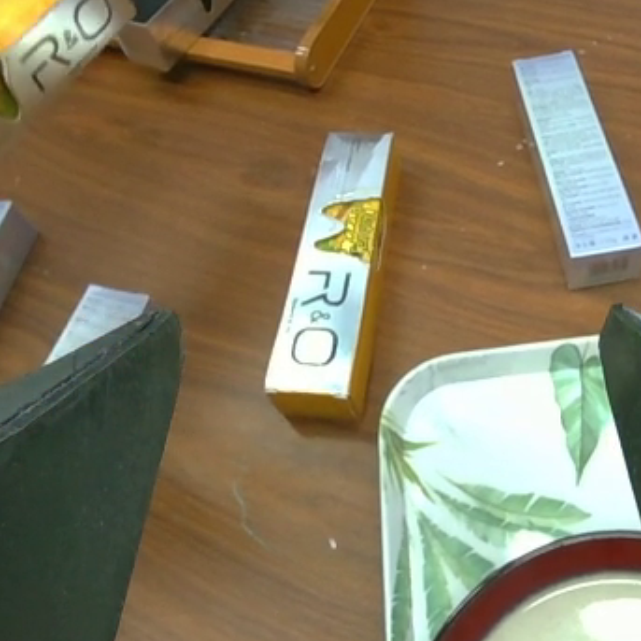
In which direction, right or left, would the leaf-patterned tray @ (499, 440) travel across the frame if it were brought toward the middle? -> left
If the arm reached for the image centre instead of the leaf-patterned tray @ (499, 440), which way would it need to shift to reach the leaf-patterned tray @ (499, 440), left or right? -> right
